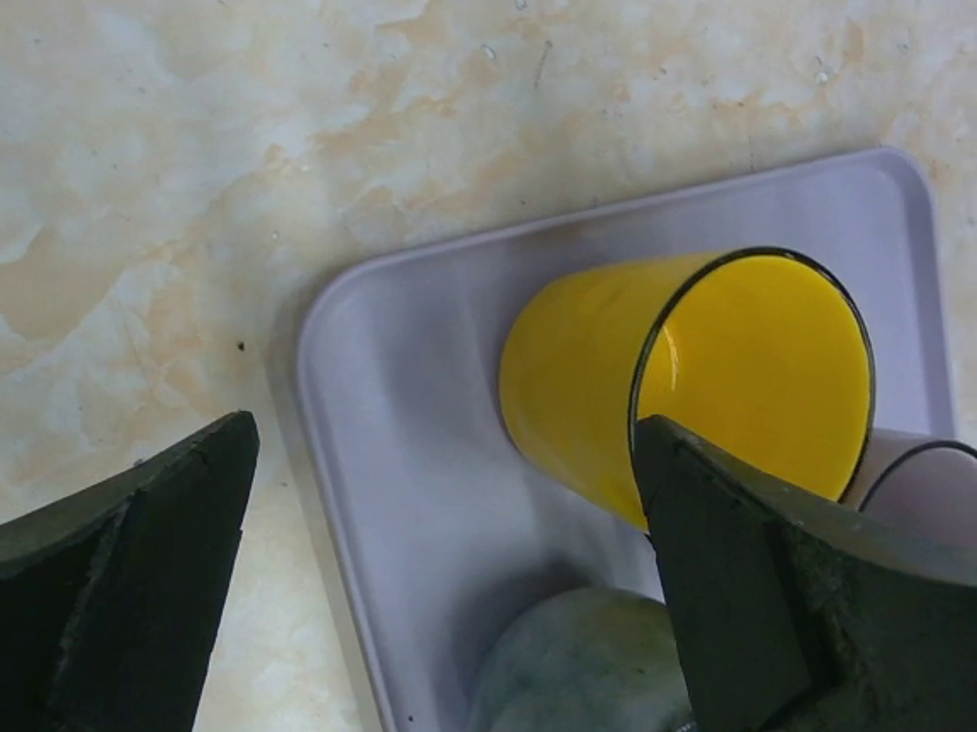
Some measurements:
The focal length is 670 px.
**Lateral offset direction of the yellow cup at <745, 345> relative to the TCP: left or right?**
right

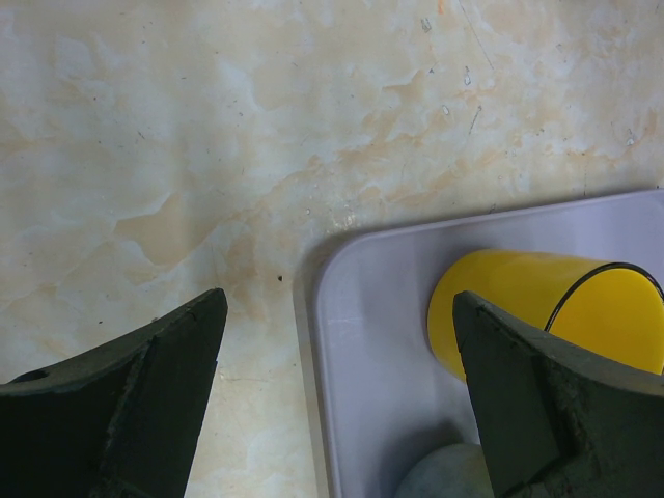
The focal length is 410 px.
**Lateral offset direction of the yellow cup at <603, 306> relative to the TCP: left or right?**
right

